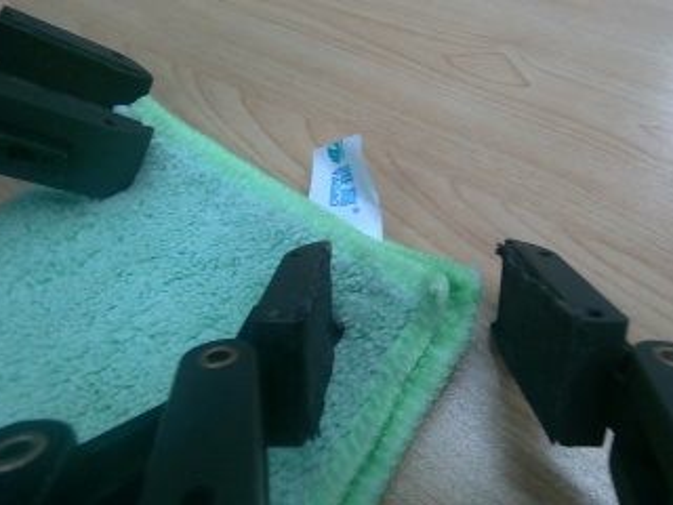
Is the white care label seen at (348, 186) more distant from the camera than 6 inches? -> No
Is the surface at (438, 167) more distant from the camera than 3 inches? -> Yes
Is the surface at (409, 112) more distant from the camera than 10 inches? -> No
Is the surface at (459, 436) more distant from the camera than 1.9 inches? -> Yes
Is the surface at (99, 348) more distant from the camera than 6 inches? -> No
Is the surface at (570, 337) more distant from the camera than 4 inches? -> No
